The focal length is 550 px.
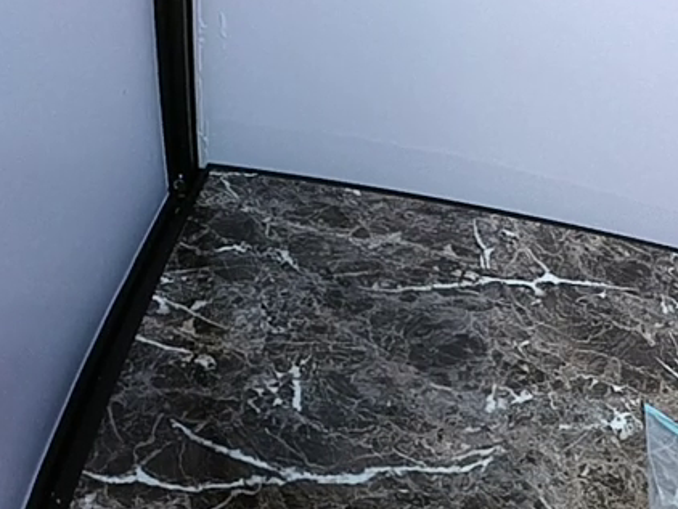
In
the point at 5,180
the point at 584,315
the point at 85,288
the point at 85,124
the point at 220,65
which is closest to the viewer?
the point at 5,180

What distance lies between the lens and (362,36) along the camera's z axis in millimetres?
494

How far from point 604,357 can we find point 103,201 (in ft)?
1.479

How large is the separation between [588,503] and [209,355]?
304mm

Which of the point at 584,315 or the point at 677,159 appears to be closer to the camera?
the point at 584,315

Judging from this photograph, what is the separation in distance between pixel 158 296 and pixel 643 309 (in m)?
0.460

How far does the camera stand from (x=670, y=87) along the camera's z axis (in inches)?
18.86

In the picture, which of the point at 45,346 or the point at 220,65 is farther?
the point at 220,65

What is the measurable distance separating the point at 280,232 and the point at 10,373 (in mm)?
280

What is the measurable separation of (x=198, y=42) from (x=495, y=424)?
442 millimetres

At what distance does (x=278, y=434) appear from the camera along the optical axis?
36.2 centimetres

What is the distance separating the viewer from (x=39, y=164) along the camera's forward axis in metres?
0.314

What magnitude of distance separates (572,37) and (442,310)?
0.287 m

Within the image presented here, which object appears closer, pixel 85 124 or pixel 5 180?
pixel 5 180

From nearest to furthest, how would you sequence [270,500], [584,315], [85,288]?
[270,500] → [85,288] → [584,315]

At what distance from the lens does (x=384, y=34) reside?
0.491 m

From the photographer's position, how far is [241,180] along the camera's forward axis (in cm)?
56.3

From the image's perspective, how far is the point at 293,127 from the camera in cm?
56.8

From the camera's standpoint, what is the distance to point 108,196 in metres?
0.432

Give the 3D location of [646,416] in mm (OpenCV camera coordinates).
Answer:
(261, 133, 402)

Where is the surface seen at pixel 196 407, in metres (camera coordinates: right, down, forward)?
(-0.100, 0.107, 0.369)

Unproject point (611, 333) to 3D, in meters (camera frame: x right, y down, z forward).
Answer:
(0.254, 0.070, 0.467)

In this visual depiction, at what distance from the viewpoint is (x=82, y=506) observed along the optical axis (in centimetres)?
30.2
